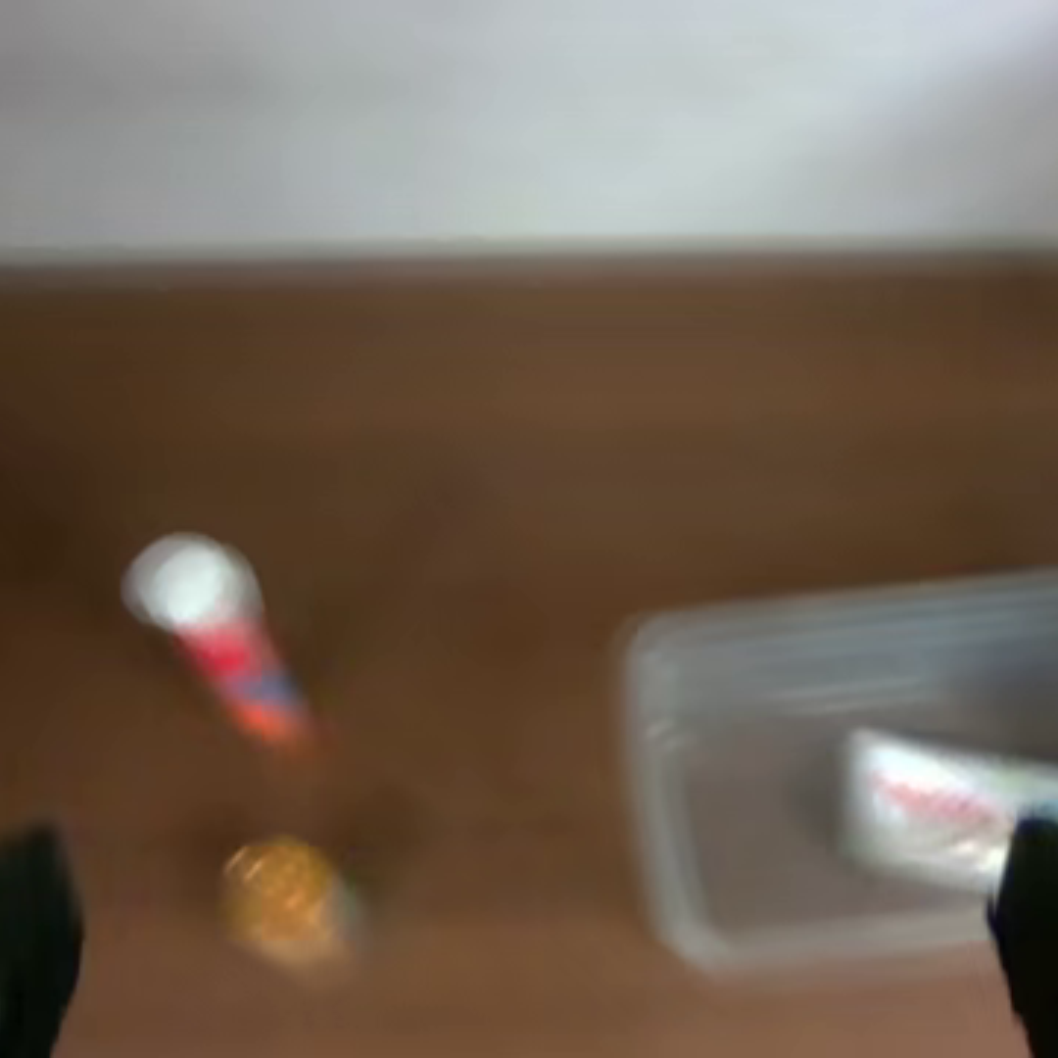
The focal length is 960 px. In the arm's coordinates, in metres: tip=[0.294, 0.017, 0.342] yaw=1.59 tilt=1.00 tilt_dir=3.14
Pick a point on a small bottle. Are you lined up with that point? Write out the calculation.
Small bottle: pixel (195, 598)
Going straight down, the gripper lands at: (511, 1049)
Error right in the image ≈ -0.122 m
Error up in the image ≈ 0.139 m
Image right, in the arm's axes = (cos(yaw), sin(yaw)) = (cos(1.59), sin(1.59)) = (-0.019, 1.000)
Image up, in the arm's axes = (-sin(yaw), cos(yaw)) = (-1.000, -0.019)
Move = error right * image right + error up * image up = -0.122 * (-0.019, 1.000) + 0.139 * (-1.000, -0.019) = (-0.137, -0.125) m
Goal = tip + move = (0.294, 0.017) + (-0.137, -0.125) = (0.157, -0.108) m
Length of the move = sqrt((-0.137)^2 + (-0.125)^2) = 0.185 m
Lined up (within 0.02 m)? 0.185 >= 0.02, so no
